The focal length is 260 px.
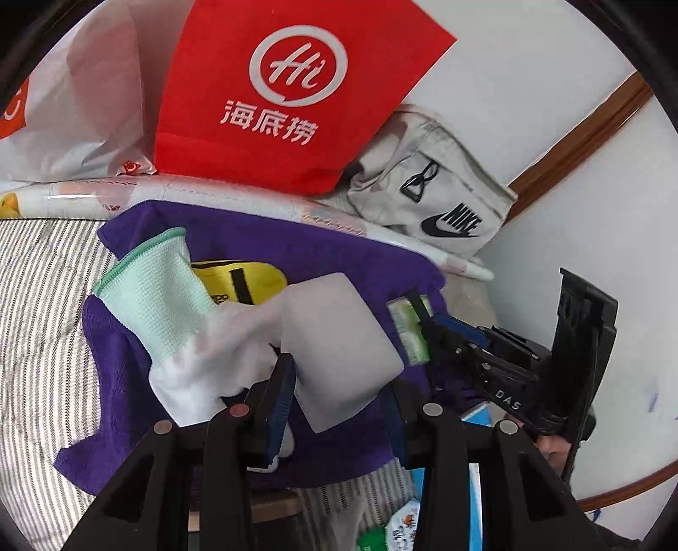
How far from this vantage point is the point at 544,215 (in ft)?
1.576

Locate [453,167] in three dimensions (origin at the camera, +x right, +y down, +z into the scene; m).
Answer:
(0.162, -0.174, 0.300)

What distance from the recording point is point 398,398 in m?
0.085

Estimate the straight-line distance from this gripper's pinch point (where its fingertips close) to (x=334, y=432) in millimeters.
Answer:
83

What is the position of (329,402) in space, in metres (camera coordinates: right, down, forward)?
(-0.002, 0.044, 0.099)

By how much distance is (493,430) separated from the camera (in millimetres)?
65

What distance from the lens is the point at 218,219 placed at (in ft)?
0.639

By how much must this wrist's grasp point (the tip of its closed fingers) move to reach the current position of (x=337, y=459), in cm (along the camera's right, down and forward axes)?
(0.2, 7.6, 2.0)

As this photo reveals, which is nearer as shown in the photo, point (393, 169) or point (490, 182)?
point (393, 169)

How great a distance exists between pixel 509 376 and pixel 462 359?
0.146ft

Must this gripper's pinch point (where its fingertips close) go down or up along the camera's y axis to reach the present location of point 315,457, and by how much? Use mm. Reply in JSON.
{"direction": "down", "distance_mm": 73}

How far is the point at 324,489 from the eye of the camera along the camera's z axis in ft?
0.530

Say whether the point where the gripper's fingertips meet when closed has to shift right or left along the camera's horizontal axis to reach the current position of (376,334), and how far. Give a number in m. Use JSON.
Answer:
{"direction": "right", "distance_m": 0.018}

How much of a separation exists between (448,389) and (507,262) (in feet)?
1.632

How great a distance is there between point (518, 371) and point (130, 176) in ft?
1.195

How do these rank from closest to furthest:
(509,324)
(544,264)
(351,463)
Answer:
(351,463) → (544,264) → (509,324)

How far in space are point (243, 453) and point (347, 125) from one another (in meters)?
0.281

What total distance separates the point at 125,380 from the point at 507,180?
2.495 feet

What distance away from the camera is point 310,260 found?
0.829 feet

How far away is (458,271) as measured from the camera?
1.403 feet

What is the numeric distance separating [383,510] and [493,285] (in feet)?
2.081

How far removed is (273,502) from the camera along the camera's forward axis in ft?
0.311

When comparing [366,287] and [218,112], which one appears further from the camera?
[366,287]

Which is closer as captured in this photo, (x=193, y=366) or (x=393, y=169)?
(x=193, y=366)

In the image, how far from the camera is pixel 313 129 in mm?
226

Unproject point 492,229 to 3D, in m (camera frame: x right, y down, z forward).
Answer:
(0.296, -0.122, 0.414)

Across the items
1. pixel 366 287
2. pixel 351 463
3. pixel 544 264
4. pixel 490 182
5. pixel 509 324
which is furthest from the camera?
pixel 509 324
